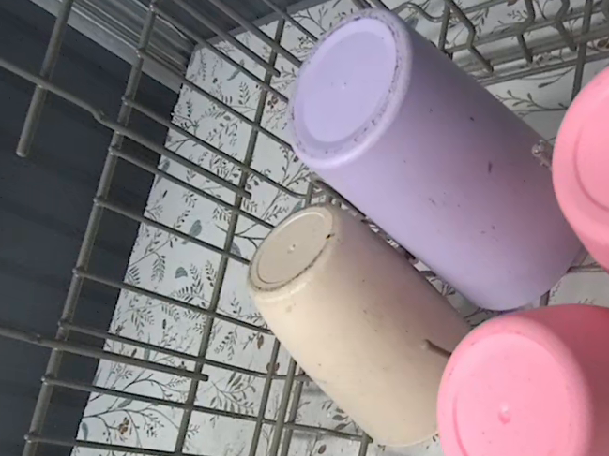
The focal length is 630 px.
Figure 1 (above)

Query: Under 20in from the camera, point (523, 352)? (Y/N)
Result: Y
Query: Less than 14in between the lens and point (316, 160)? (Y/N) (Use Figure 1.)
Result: Y
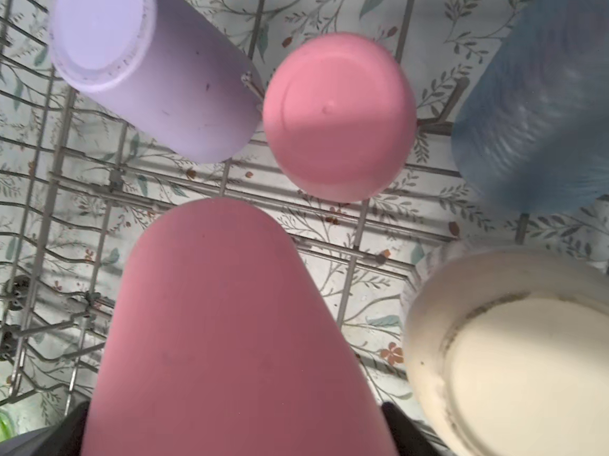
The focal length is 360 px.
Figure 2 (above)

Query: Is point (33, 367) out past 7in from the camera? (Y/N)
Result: Y
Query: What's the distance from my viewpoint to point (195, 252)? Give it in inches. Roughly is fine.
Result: 4
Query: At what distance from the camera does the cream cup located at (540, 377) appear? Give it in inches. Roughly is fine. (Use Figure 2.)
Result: 6
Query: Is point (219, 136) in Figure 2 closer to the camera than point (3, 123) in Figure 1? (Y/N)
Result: Y
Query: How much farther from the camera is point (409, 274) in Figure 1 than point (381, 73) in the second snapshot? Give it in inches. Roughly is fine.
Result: 6
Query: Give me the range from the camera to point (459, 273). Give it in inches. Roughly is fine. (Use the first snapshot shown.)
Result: 11
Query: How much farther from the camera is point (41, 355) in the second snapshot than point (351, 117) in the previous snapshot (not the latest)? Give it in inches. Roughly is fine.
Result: 4
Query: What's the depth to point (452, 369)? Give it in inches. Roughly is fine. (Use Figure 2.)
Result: 6
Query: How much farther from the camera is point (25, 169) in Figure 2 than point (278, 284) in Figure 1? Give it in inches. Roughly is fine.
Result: 3
